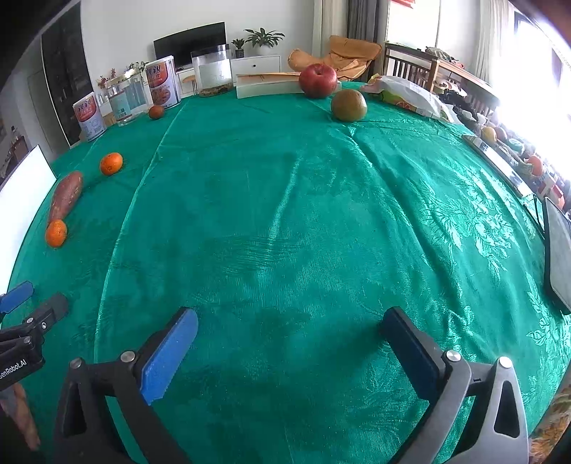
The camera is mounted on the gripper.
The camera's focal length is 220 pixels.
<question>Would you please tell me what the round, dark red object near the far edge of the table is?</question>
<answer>It looks like a red apple.</answer>
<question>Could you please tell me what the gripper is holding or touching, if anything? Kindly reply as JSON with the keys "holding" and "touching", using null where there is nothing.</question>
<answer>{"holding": null, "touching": null}</answer>
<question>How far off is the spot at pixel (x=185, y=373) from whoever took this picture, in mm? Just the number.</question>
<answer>91</answer>
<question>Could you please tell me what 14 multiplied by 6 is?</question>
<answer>14 multiplied by 6 is 84.</answer>
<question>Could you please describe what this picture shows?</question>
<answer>A robot gripper with open fingers is over a table covered in a shiny green cloth, with a few pieces of fruit, some cans and clear containers toward the far side of a bright room.</answer>
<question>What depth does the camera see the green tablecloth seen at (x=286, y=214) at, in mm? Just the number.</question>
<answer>154</answer>
